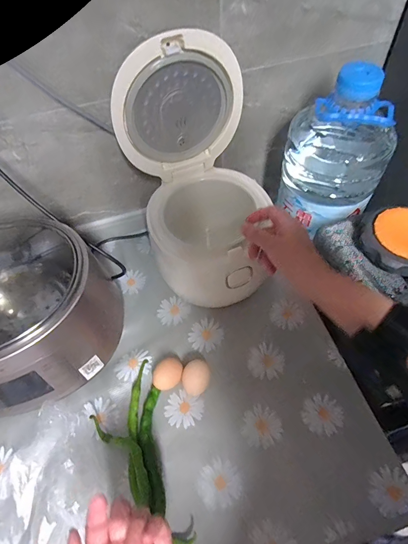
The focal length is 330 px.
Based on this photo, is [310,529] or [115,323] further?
[115,323]

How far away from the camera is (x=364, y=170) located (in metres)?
0.497

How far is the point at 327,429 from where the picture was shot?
47.3cm

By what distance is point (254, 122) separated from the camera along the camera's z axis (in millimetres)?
593

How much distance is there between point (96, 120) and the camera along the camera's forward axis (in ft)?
1.581

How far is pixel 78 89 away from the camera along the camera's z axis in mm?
449

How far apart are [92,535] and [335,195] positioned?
0.537 m

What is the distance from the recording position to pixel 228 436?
47.9cm

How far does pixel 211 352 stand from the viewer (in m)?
0.551

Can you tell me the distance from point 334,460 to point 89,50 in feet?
2.082

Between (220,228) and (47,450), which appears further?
(220,228)

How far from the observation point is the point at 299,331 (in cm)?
55.8

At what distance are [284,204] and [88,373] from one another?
435 mm

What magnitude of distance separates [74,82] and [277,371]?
1.684 ft

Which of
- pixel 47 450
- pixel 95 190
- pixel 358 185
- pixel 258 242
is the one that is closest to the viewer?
pixel 258 242

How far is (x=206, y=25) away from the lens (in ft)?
1.426

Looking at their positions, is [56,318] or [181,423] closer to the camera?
[56,318]

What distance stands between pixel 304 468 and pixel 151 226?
1.338 ft

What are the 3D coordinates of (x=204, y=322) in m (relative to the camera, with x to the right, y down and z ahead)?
(0.000, 0.089, 0.575)

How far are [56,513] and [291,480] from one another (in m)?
0.296

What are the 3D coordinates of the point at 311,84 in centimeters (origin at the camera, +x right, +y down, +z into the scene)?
(18.4, -32.2, 56.3)

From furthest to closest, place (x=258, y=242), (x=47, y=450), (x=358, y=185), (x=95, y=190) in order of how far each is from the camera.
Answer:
(x=95, y=190), (x=358, y=185), (x=47, y=450), (x=258, y=242)

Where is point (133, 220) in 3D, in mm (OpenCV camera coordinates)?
(-141, -103, 659)
